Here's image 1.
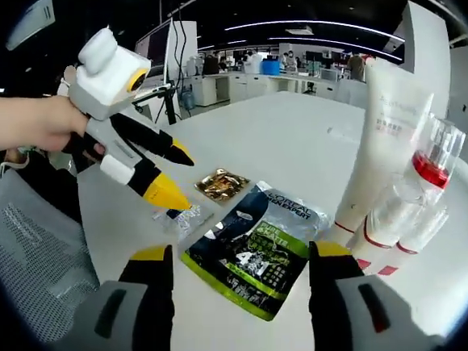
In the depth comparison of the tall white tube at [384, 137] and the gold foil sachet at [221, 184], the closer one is the tall white tube.
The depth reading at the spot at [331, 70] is 242.9 centimeters.
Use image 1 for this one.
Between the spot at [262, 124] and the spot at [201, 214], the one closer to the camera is the spot at [201, 214].
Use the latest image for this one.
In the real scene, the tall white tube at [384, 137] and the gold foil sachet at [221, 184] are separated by 22.5 centimeters, point to point.
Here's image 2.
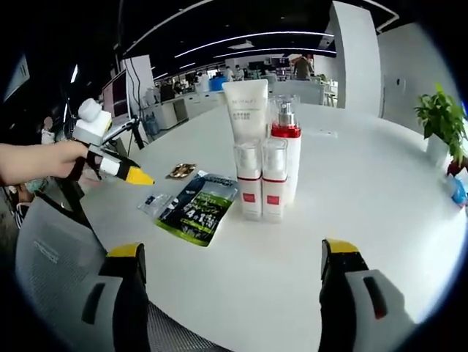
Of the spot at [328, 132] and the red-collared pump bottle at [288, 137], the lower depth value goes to the red-collared pump bottle at [288, 137].
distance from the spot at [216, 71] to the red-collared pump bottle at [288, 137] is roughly 561.8 centimeters
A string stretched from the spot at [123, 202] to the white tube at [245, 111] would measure 33.9 centimeters.
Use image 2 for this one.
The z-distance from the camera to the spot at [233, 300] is 13.0 centimeters.
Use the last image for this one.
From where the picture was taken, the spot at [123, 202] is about 30.0 centimeters away.
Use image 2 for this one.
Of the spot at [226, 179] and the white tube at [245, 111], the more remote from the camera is the spot at [226, 179].
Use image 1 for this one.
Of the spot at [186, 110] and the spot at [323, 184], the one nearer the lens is the spot at [323, 184].
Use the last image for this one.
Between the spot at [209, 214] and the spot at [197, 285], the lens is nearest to the spot at [197, 285].
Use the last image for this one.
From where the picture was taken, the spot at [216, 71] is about 444.9 centimeters away.
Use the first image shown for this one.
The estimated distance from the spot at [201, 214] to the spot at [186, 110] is 354.2 centimeters.
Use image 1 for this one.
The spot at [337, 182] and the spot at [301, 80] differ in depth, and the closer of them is the spot at [337, 182].
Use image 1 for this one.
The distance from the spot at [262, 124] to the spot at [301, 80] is 210.1 centimeters.
